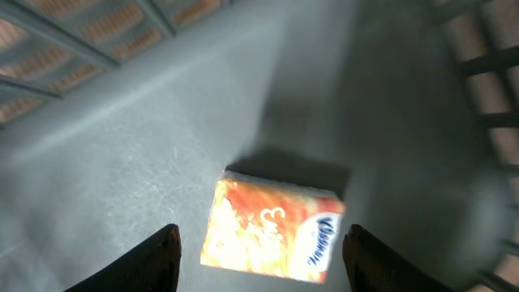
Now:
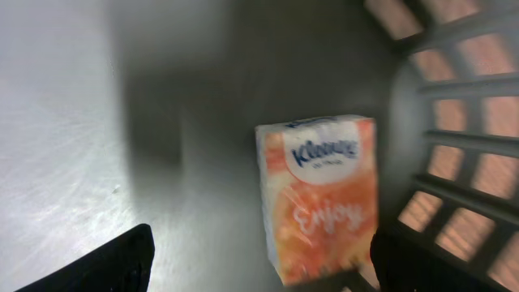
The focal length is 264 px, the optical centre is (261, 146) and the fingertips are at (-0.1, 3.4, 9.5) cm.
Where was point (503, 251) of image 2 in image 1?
out of view
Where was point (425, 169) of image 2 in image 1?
[492, 269]
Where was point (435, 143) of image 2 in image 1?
[508, 251]
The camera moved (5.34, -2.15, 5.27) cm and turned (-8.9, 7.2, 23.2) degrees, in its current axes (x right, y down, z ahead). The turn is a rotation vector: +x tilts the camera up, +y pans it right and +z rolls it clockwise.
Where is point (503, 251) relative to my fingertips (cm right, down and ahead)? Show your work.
Same point in image 1: out of view, so can't triangulate
Depth ≈ 10.0 cm
Right of the camera ≈ 9.3 cm
Down from the camera ≈ 4.0 cm
From the fingertips = (right, down, depth) − fingertips = (9.3, 4.0, 10.0) − (-0.1, 3.4, 9.5) = (9.4, 0.6, 0.5) cm
Would the fingertips close on that exact spot? no
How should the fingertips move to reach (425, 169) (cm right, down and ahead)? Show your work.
Same point in image 1: (492, 269)
Lens distortion: small
With the camera's turn undone = (492, 269) rotated by (8.9, -7.2, -23.2) degrees = (451, 134)
Shift in y = 134 − 169 = -35 px
Pixels from centre = 134 − 146 = -12 px
Depth = (focal length × move down − pixels from centre × move ahead) / shift = (264 × (-2.15) − (-12) × 5.27) / (-35) = (-567.6 − (-63.24)) / (-35) = -504.36 / (-35) = 14.4 cm
Right of the camera = (x − centre x) × depth / focal length = (425 − 261) × 14.4 / 264 = 8.9 cm
Down from the camera = (y − centre y) × depth / focal length = (169 − 146) × 14.4 / 264 = 1.3 cm
From the fingertips = (right, down, depth) − fingertips = (8.9, 1.3, 14.4) − (-0.1, 3.4, 9.5) = (9.0, -2.1, 4.9) cm
Would the fingertips close on that exact spot? no
